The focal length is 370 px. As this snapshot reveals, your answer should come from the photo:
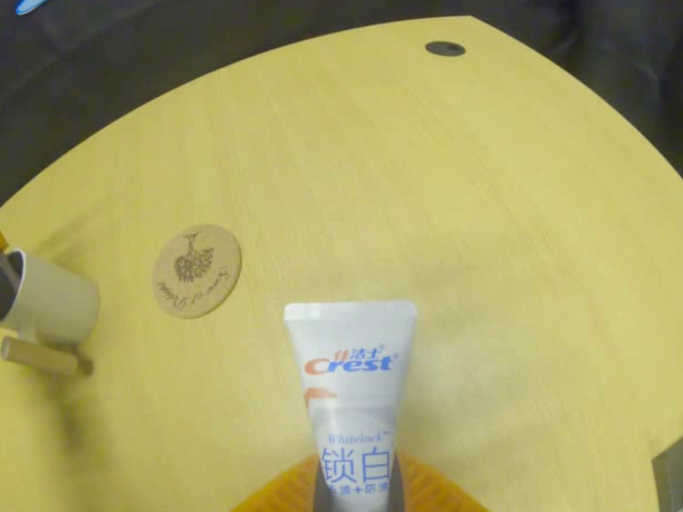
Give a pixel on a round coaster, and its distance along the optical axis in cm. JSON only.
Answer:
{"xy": [196, 270], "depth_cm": 31.3}

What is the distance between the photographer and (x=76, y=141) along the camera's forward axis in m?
0.518

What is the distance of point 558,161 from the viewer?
0.303m

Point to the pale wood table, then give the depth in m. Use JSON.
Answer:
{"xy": [534, 235], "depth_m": 0.273}

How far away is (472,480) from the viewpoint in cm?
19.7

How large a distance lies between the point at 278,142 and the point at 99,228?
0.820 feet

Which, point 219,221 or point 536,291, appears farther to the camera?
point 219,221

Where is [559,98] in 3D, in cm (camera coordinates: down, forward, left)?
(-23.5, 34.6, -26.0)

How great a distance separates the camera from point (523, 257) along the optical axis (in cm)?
26.6

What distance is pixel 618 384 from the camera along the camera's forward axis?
7.98 inches

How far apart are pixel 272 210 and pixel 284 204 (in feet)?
0.039

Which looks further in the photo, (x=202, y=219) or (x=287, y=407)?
(x=202, y=219)

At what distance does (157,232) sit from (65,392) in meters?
0.230

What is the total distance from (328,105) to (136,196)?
25.9 cm

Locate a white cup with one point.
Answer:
(45, 298)

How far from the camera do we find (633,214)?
263 mm

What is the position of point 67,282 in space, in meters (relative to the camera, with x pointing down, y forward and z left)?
(0.016, 0.276, 0.268)

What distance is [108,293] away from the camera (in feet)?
1.072

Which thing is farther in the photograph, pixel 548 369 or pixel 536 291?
pixel 536 291

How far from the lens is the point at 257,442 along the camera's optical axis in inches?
9.30
